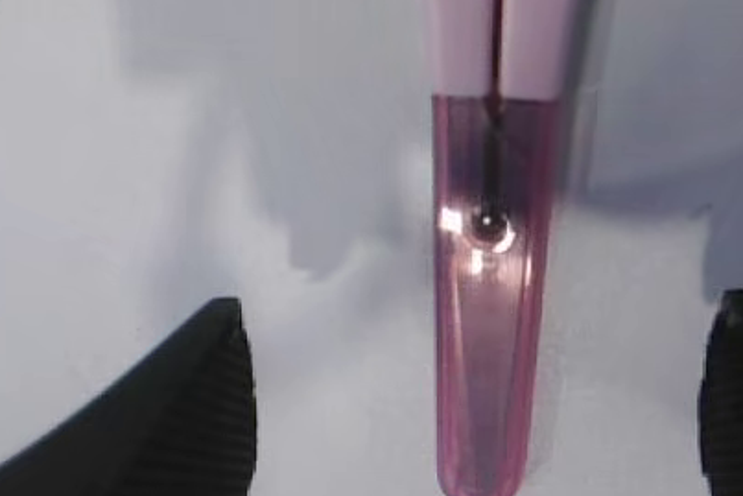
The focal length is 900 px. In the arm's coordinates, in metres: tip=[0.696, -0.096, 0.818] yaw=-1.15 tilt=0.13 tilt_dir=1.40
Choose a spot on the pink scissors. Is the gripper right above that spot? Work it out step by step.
Pink scissors: pixel (496, 120)
Spot straight below the gripper: (481, 261)
Error right in the image: about 0.003 m
Error up in the image: about 0.023 m
Image right, in the arm's axes = (cos(yaw), sin(yaw)) = (cos(-1.15), sin(-1.15)) = (0.408, -0.913)
Image up, in the arm's axes = (-sin(yaw), cos(yaw)) = (0.913, 0.408)
Move = error right * image right + error up * image up = 0.003 * (0.408, -0.913) + 0.023 * (0.913, 0.408) = (0.022, 0.007) m
Goal = tip + move = (0.696, -0.096) + (0.022, 0.007) = (0.718, -0.089) m
Length of the move = sqrt(0.022^2 + 0.007^2) = 0.023 m
Lined up (within 0.02 m)? 0.023 >= 0.02, so no
